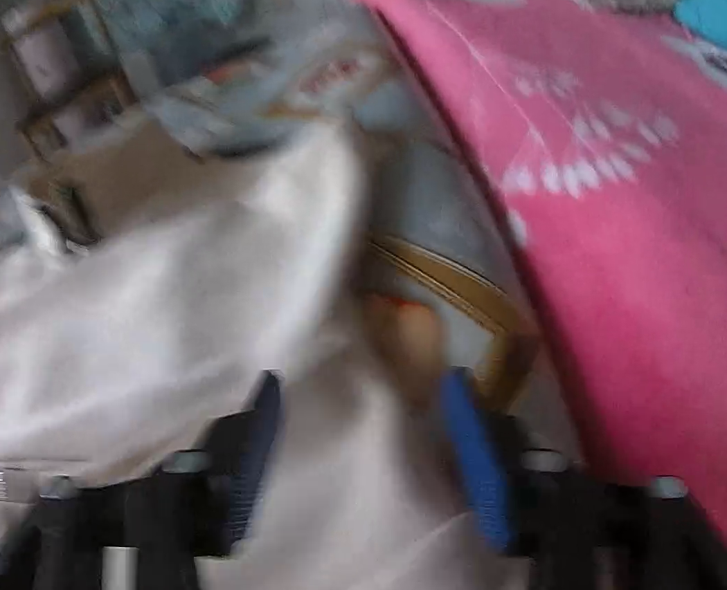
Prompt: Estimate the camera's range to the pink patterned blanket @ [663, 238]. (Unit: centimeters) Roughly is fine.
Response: roughly 18 cm

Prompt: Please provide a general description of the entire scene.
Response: The blurred photograph shows a gripper with two fingers above several pieces of fabric. A pale, rumpled cloth lies over a greyish patterned surface with brown and golden designs. A bright pink fabric with white markings occupies the right side.

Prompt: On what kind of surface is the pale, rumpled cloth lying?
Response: The pale cloth is lying on a greyish patterned fabric surface.

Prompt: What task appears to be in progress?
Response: Apparently handling or arranging a cloth

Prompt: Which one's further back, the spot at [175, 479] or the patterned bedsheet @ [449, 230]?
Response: the patterned bedsheet @ [449, 230]

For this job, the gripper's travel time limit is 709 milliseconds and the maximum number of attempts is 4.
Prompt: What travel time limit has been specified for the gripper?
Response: 709 milliseconds

